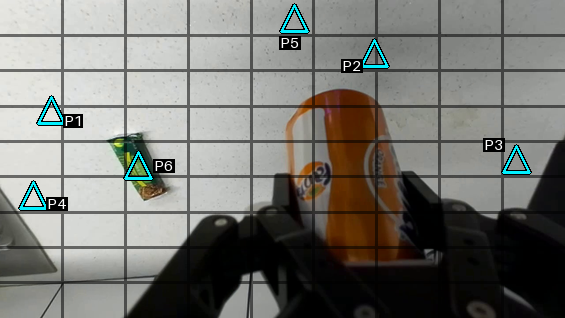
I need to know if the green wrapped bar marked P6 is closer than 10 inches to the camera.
nope
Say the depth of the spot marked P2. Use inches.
~17.1 inches
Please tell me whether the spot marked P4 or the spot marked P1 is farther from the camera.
the spot marked P4
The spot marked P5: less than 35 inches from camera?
yep
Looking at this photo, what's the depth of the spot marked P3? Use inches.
~21.1 inches
